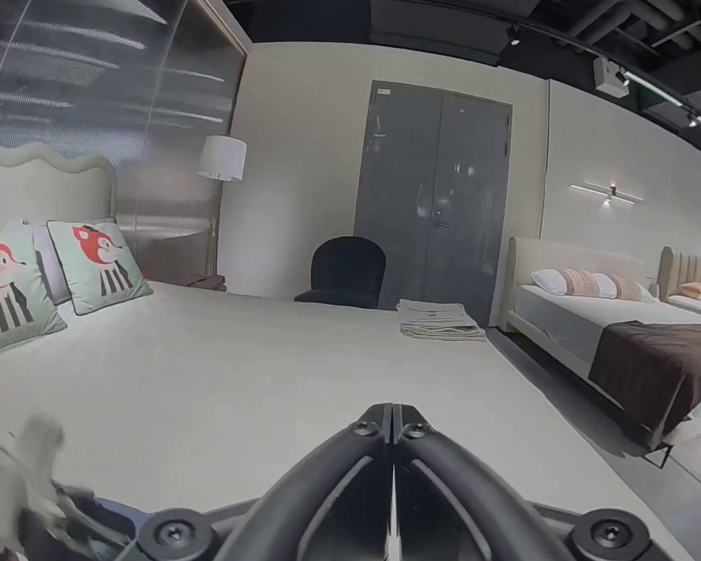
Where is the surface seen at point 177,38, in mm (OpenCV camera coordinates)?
(-1353, -1716, 1613)

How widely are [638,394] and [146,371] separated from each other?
1.858m

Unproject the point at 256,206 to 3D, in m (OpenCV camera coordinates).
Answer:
(-0.906, -0.691, 2.855)

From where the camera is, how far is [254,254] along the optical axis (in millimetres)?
2918

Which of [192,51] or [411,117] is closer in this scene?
[192,51]

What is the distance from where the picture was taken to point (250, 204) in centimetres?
285.4

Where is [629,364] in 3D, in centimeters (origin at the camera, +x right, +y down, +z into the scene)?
(133.5, 43.2, 106.0)

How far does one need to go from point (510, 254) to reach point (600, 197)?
134.7cm

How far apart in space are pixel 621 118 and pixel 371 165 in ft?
10.243

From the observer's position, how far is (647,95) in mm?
2160

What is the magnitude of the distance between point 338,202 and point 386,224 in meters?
0.489

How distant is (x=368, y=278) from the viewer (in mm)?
1974

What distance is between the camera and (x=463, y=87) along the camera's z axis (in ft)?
8.395

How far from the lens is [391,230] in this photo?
2854 mm

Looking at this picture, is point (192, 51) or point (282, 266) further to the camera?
point (282, 266)

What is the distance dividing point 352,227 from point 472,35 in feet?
7.080

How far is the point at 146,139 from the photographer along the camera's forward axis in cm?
169.0

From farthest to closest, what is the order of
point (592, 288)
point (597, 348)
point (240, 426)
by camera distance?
1. point (592, 288)
2. point (597, 348)
3. point (240, 426)

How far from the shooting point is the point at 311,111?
8.889ft

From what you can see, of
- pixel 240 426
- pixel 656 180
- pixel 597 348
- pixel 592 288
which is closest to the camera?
pixel 240 426

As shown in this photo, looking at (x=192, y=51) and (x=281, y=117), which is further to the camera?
(x=281, y=117)

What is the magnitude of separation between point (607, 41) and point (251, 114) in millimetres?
4216

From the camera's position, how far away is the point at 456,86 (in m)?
2.566
